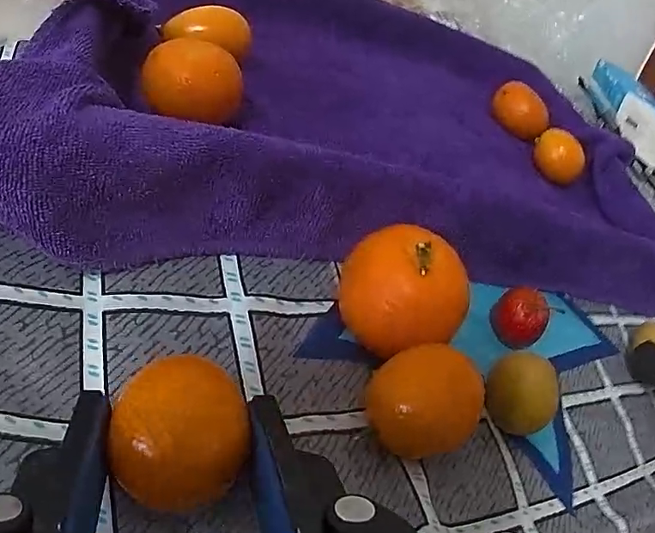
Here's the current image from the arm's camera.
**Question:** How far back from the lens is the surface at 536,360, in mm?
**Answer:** About 165 mm.

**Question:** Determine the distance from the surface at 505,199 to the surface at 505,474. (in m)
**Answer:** About 0.095 m.

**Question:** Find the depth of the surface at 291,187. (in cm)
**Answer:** About 15.7 cm.

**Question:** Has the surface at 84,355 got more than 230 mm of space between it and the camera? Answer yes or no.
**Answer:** No.

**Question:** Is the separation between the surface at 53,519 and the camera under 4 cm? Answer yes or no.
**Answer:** No.

